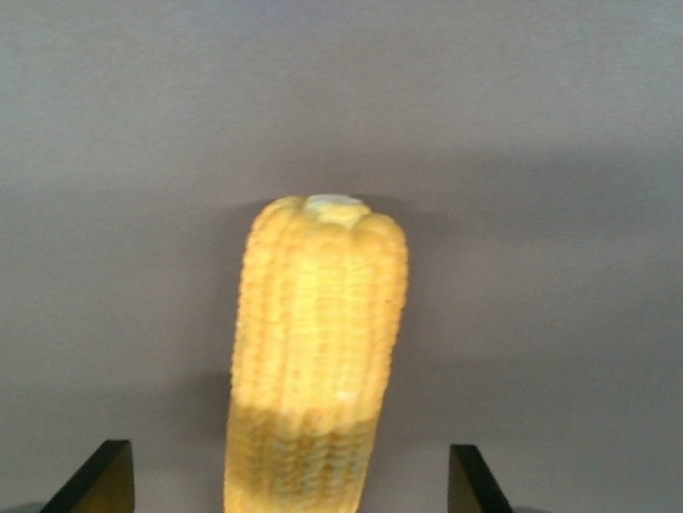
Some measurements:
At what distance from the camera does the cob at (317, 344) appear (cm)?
Its depth is about 15.0 centimeters.

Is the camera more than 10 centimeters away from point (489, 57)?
yes

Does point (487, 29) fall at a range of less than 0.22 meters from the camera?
yes

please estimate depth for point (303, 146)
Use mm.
Maybe 183 millimeters.

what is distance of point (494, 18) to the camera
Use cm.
Estimated at 17.5 centimeters.

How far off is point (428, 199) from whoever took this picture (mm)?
Maybe 188 millimeters.

